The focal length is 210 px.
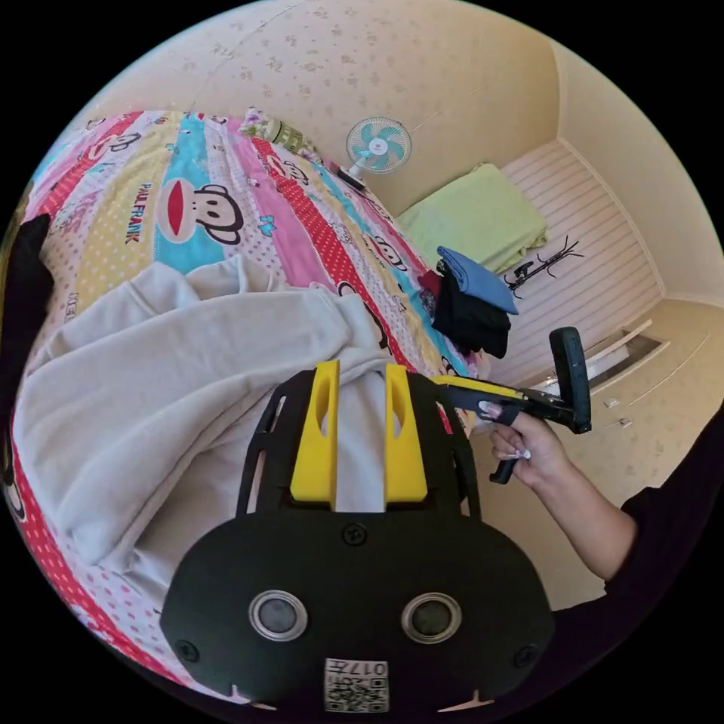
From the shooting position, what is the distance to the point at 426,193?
1.837 meters

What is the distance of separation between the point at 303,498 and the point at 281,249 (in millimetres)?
459

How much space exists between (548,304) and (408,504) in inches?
107.65

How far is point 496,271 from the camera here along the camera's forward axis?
1902 mm

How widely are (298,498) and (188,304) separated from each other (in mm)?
225

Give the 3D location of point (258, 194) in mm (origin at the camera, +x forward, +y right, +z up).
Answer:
(424, -275, 448)

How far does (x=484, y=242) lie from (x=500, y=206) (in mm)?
462

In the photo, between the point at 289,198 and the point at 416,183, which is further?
the point at 416,183

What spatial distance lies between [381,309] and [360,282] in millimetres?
93

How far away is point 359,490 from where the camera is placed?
0.258 metres

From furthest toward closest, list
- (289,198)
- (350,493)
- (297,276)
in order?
(289,198) > (297,276) > (350,493)

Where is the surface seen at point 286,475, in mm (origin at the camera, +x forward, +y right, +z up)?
(65, -26, -39)

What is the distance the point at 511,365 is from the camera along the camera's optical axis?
219.0 cm

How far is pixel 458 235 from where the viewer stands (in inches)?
71.99

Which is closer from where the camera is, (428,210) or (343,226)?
(343,226)

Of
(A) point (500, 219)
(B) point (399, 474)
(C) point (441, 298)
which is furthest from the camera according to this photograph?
(A) point (500, 219)

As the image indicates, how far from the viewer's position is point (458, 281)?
0.666 meters

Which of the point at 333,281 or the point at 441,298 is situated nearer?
the point at 333,281

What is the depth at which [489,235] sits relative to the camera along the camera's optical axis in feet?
5.552

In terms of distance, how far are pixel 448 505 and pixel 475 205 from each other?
2.549 m

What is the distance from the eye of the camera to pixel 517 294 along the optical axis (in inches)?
75.08

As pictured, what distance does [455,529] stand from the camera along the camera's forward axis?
4.4cm

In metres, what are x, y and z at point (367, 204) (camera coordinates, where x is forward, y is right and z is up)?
(1.045, 0.029, 0.911)
